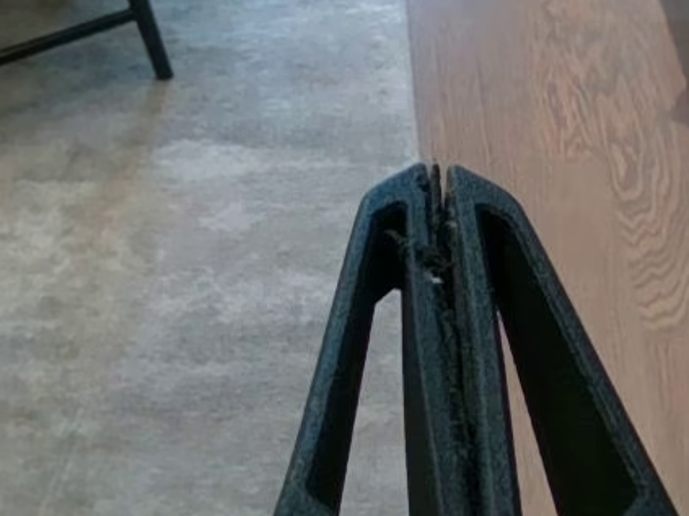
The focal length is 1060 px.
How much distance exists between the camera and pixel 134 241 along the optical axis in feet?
4.801

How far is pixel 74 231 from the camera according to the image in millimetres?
1478

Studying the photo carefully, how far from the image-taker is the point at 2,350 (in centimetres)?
136.0

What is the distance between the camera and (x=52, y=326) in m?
1.379

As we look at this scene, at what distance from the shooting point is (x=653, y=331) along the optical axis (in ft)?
4.433

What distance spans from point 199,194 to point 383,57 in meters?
0.394

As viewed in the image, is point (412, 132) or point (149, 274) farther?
point (412, 132)

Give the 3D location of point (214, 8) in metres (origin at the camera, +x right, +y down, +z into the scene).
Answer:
(-0.223, -0.418, 1.766)

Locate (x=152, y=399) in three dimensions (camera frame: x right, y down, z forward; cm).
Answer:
(-24.3, 17.9, 131.1)

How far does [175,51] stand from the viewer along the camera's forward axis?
170.0 centimetres

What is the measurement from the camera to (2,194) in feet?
5.000

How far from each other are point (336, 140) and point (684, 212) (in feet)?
1.683

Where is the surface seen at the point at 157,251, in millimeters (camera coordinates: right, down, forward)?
(-262, -7, 1454)

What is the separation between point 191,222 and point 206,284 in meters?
0.111

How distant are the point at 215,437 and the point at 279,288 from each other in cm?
23.0

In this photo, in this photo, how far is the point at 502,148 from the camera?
1552 mm

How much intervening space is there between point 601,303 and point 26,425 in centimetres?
75.0

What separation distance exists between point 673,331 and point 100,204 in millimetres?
810

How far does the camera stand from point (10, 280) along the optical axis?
142.9 cm
